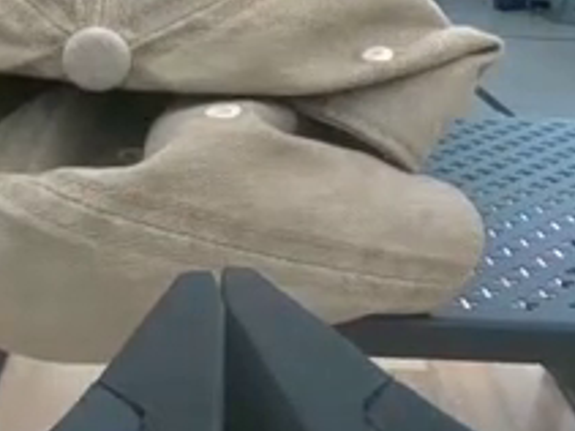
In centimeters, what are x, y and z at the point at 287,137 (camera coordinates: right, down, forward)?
(-0.1, -1.9, 21.6)

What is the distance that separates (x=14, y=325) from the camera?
204mm

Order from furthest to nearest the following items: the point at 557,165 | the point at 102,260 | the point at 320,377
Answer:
the point at 557,165
the point at 102,260
the point at 320,377

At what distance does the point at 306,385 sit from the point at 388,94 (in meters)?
0.165

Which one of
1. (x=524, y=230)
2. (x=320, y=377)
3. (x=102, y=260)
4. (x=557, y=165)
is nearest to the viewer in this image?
(x=320, y=377)

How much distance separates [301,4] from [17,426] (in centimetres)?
26.7

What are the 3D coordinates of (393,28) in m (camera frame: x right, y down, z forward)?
(0.027, -0.049, 0.236)

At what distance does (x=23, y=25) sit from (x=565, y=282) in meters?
0.171

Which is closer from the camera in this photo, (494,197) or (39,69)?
(39,69)

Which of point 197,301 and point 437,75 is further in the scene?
point 437,75

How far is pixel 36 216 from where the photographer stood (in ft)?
0.646

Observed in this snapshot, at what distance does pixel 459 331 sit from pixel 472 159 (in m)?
0.144

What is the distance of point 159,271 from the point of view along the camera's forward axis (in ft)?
0.667

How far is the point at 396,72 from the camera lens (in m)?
0.228

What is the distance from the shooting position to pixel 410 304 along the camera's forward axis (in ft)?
0.776

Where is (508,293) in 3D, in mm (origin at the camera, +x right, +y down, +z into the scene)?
(60, 21, 262)

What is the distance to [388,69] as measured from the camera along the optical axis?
22.7 cm

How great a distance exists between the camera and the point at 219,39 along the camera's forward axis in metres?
0.222

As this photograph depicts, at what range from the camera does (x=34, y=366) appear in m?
0.451

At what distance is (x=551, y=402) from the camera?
0.471 m

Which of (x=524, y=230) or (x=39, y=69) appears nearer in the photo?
(x=39, y=69)

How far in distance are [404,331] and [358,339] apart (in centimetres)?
1.2

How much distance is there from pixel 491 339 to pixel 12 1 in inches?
6.03
